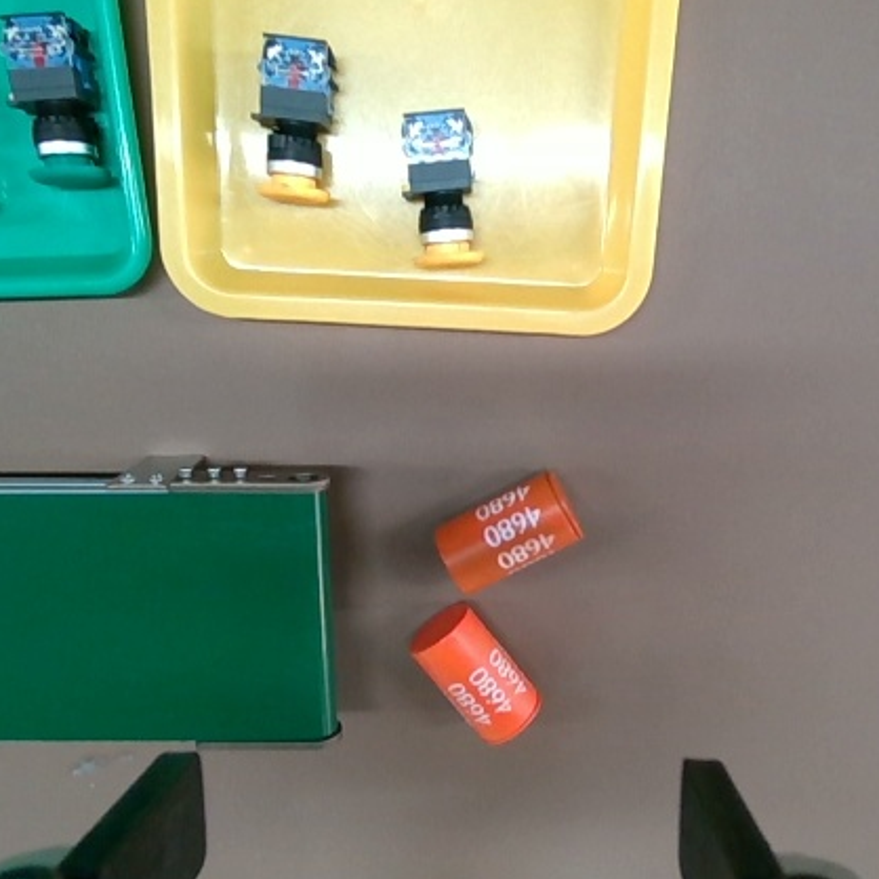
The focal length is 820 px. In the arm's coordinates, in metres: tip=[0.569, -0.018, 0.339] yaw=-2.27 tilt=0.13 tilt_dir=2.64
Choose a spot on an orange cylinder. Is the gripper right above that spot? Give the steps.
Orange cylinder: at (453, 648)
Going straight down, the gripper lands at: (465, 443)
Gap right in the image ≈ -0.010 m
Gap up in the image ≈ -0.119 m
Image right, in the arm's axes = (cos(yaw), sin(yaw)) = (cos(-2.27), sin(-2.27)) = (-0.644, -0.765)
Image up, in the arm's axes = (-sin(yaw), cos(yaw)) = (0.765, -0.644)
Move = gap right × image right + gap up × image up = -0.010 × (-0.644, -0.765) + (-0.119) × (0.765, -0.644) = (-0.085, 0.084) m
Target = tip + move = (0.569, -0.018) + (-0.085, 0.084) = (0.484, 0.066) m
Distance to move = √((-0.085)² + 0.084²) = 0.120 m
Lined up (within 0.02 m)? 0.120 ≥ 0.02, so no
